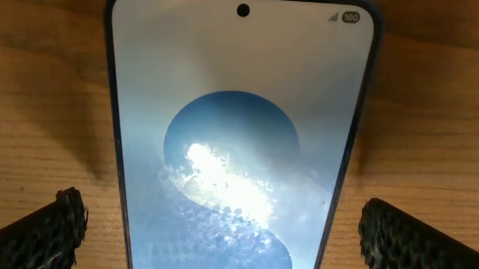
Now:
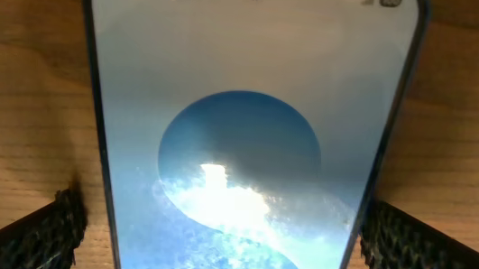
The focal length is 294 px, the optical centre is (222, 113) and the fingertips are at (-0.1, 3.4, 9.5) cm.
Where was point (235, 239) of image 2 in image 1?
[228, 218]
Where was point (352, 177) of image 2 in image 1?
[326, 164]
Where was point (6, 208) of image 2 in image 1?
[32, 193]
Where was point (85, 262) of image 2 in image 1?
[98, 241]
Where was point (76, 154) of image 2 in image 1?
[95, 146]
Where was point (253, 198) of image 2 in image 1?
[244, 182]
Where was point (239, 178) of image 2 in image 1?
[232, 165]
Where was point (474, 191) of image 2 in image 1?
[436, 178]
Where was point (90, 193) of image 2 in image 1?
[105, 179]
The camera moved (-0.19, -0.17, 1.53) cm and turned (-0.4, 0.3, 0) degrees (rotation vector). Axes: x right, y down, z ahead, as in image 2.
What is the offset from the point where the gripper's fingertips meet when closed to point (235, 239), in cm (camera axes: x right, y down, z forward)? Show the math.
Match in image 1: (228, 218)
Lens distortion: small
Corrected for the turn = (228, 218) rotated by (0.4, -0.3, 0) degrees = (226, 216)
Disparity in y = 216 - 239 = -23 px
Pixels from centre = 216 - 113 = 103 px
Depth = (focal length * move down - pixels from centre * move ahead) / disparity = (294 * (-0.17) - 103 * 1.53) / (-23) = (-49.98 - 157.59) / (-23) = -207.57 / (-23) = 9.0 cm
Right of the camera = (x - centre x) * depth / focal length = (235 - 222) * 9.0 / 294 = 0.4 cm
Down from the camera = (y - centre y) * depth / focal length = (239 - 113) * 9.0 / 294 = 3.9 cm
From the fingertips = (right, down, depth) - fingertips = (0.4, 3.9, 9.0) - (-0.1, 3.4, 9.5) = (0.5, 0.5, -0.5) cm
Would the fingertips close on that exact spot? yes
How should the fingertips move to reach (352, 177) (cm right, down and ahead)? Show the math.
Match in image 1: (326, 164)
Lens distortion: small
Corrected for the turn = (326, 164) rotated by (0.4, -0.3, 0) degrees = (324, 162)
Disparity in x = 324 - 352 = -28 px
Pixels from centre = 324 - 222 = 102 px
Depth = (focal length * move right - pixels from centre * move ahead) / disparity = (294 * (-0.19) - 102 * 1.53) / (-28) = (-55.86 - 156.06) / (-28) = -211.92 / (-28) = 7.6 cm
Right of the camera = (x - centre x) * depth / focal length = (352 - 222) * 7.6 / 294 = 3.4 cm
Down from the camera = (y - centre y) * depth / focal length = (177 - 113) * 7.6 / 294 = 1.7 cm
From the fingertips = (right, down, depth) - fingertips = (3.4, 1.7, 7.6) - (-0.1, 3.4, 9.5) = (3.5, -1.7, -1.9) cm
Would the fingertips close on that exact spot? no
